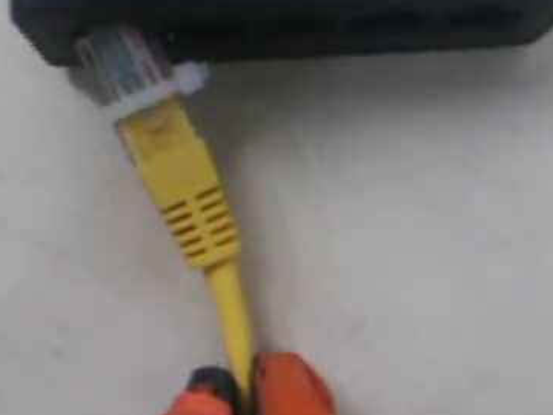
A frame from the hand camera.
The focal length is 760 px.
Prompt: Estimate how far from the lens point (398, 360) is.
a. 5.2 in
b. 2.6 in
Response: a. 5.2 in

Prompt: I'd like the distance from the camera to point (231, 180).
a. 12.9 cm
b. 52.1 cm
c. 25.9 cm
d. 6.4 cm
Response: a. 12.9 cm

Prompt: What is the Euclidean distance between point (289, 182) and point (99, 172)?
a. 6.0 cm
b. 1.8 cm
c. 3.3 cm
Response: c. 3.3 cm

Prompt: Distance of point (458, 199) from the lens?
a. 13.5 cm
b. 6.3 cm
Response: a. 13.5 cm

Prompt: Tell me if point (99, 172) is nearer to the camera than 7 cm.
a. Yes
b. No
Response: b. No

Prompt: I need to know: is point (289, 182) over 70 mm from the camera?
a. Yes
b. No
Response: a. Yes

